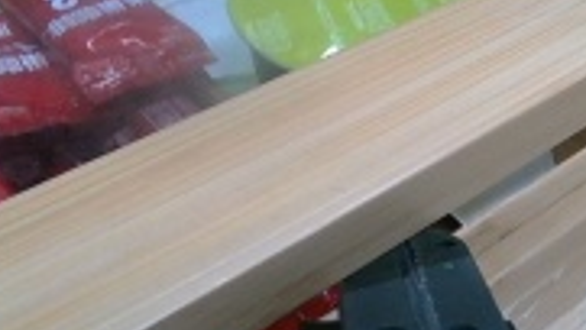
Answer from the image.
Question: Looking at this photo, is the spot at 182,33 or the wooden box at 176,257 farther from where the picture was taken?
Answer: The spot at 182,33.

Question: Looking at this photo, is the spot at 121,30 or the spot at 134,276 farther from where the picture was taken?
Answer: The spot at 121,30.

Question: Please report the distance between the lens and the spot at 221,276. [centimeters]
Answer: 7.3cm.

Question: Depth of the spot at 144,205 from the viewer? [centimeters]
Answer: 8.0cm.

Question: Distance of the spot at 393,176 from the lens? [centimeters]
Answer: 8.4cm.

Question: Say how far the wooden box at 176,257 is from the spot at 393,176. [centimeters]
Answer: 2.7cm.

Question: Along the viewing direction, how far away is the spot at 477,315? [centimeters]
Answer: 7.9cm.

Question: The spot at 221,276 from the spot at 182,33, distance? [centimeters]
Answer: 8.3cm.

